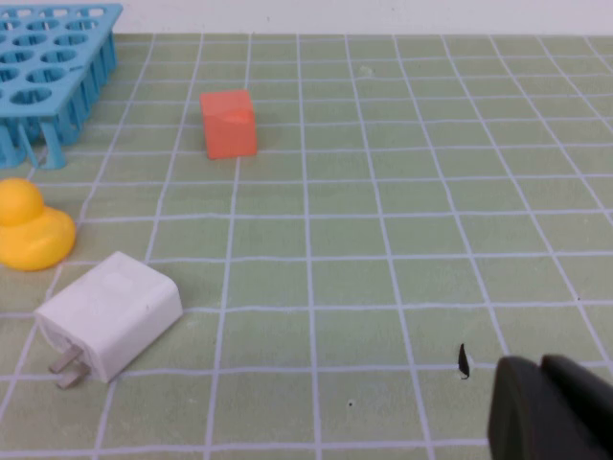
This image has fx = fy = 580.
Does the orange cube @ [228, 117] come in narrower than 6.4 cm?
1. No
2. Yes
2.

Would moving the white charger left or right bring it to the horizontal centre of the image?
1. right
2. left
1.

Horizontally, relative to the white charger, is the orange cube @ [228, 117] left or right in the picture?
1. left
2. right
2.

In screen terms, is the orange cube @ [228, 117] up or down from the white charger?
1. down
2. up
2.

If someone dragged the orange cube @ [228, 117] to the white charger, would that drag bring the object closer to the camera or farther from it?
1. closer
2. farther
1.

